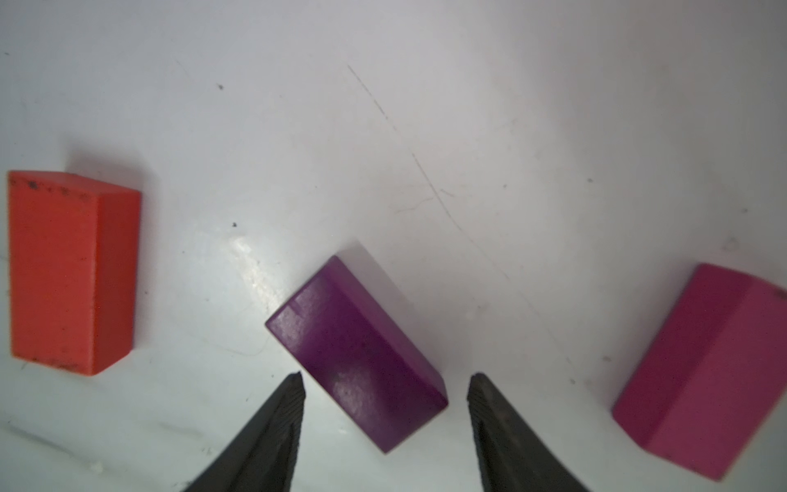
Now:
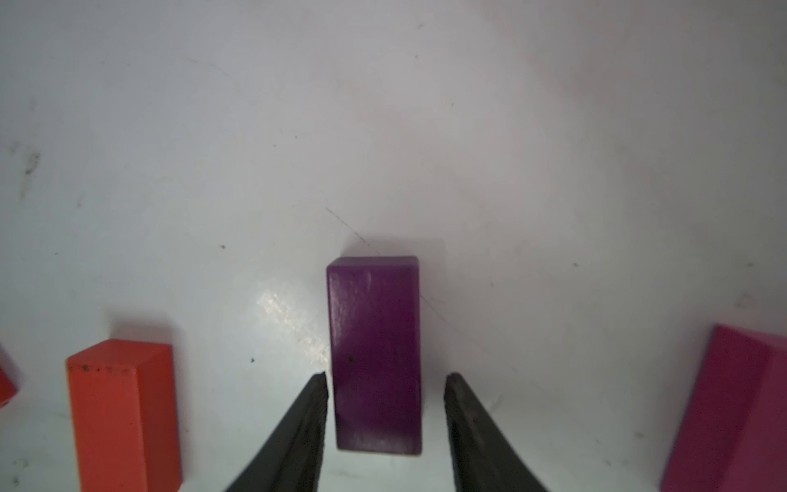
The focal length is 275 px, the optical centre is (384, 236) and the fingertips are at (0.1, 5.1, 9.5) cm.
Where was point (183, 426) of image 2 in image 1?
[141, 286]
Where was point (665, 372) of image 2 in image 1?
[644, 302]
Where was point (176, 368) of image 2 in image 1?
[143, 220]
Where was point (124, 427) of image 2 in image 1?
[75, 261]
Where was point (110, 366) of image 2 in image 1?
[65, 188]
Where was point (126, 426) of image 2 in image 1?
[77, 261]
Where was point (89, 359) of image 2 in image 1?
[39, 177]
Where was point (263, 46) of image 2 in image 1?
out of view
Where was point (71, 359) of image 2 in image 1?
[15, 173]
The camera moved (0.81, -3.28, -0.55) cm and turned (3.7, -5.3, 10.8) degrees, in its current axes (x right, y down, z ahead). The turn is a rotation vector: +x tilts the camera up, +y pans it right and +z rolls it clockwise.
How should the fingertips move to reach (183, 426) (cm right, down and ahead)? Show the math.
Match in image 1: (141, 286)
Lens distortion: small, but non-square pixels can throw off triangulation
Depth by eye ≈ 11.3 cm
Right of the camera ≈ -8.3 cm
Down from the camera ≈ 7.3 cm
From the fingertips = (right, down, depth) - fingertips = (-8.3, 7.3, 11.3) - (0.1, 5.1, 9.5) = (-8.4, 2.2, 1.8) cm
Between the fingers? no
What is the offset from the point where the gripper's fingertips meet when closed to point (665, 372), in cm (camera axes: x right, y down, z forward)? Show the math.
Match in image 1: (644, 302)
Lens distortion: small
Without the rotation = (644, 302) rotated by (-3.7, 5.3, -10.8) degrees = (712, 270)
Disparity in y = 270 - 372 = -102 px
Pixels from centre = 270 - 236 = 34 px
Depth = (focal length × move down - pixels from centre × move ahead) / disparity = (275 × (-3.28) - 34 × (-0.55)) / (-102) = (-902 - (-18.7)) / (-102) = -883.3 / (-102) = 8.7 cm
Right of the camera ≈ 8.9 cm
Down from the camera ≈ 4.0 cm
From the fingertips = (right, down, depth) - fingertips = (8.9, 4.0, 8.7) - (0.1, 5.1, 9.5) = (8.8, -1.1, -0.8) cm
Between the fingers? no
